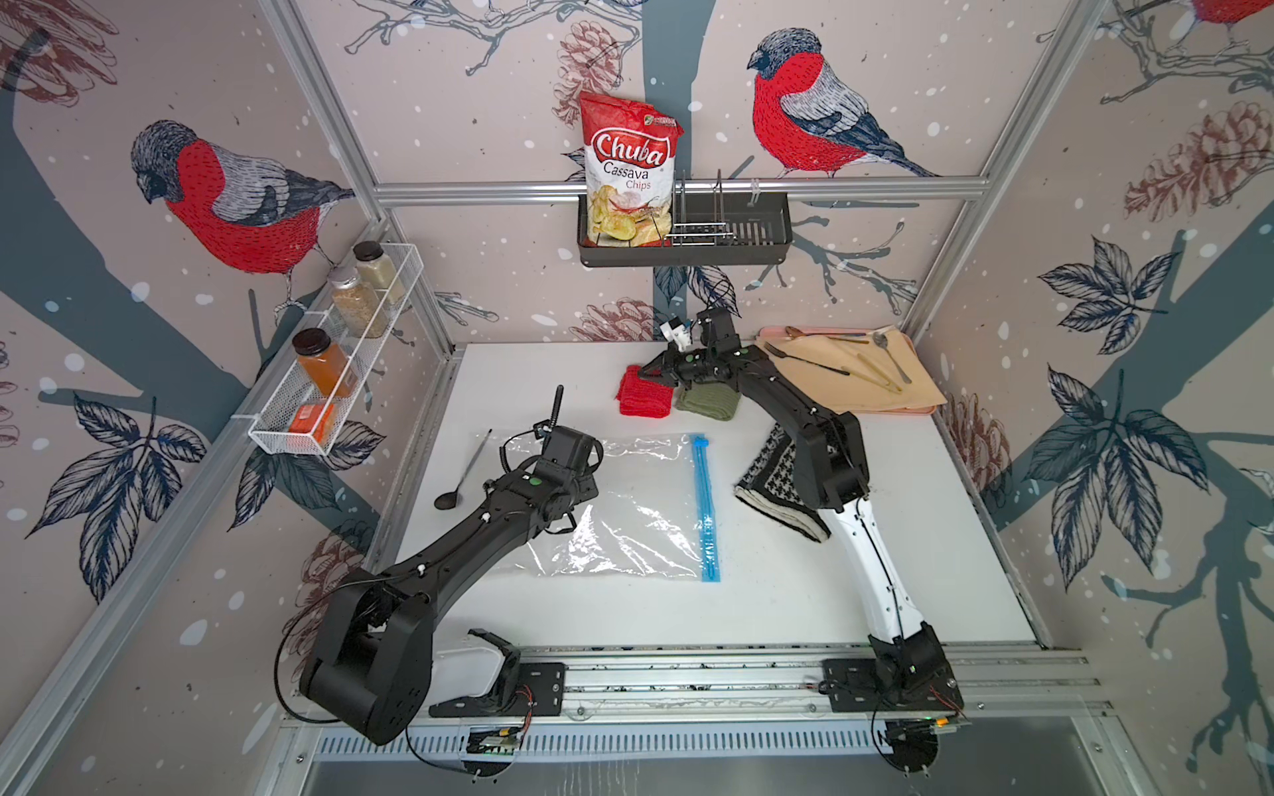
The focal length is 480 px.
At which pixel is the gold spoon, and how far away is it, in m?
(792, 331), 1.247 m
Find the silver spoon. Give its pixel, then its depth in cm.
(880, 339), 122.8 cm
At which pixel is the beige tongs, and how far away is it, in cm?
(889, 382), 114.5 cm
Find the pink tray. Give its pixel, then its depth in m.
(784, 331), 1.250 m
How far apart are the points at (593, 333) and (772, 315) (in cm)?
46.6
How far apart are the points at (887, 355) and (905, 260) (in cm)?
23.1
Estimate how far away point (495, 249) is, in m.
1.095
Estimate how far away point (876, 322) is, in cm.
124.7
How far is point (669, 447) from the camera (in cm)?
100.5
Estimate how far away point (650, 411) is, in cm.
107.9
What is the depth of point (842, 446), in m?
0.723
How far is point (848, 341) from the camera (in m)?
1.233
